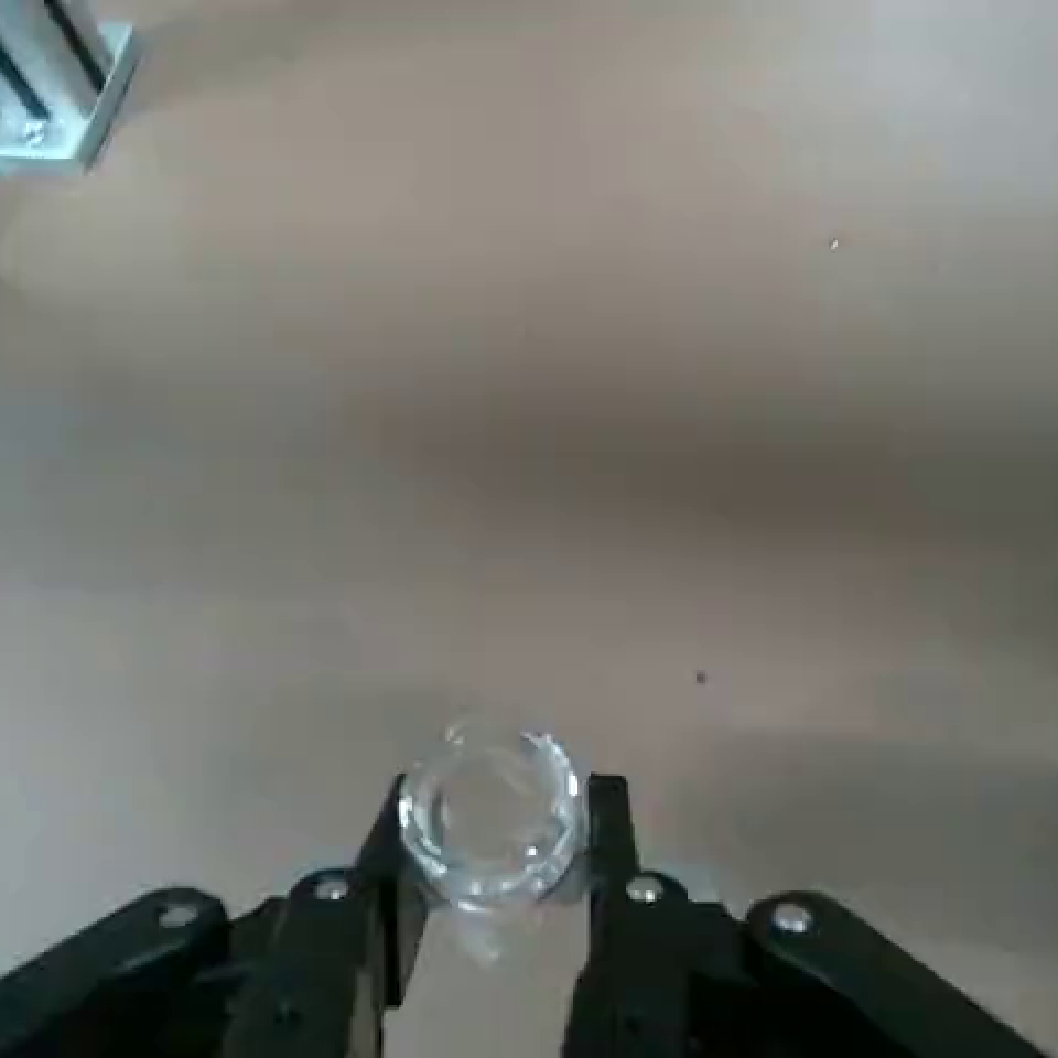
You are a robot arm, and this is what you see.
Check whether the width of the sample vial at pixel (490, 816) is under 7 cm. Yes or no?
yes
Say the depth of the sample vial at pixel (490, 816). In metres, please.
0.130 m
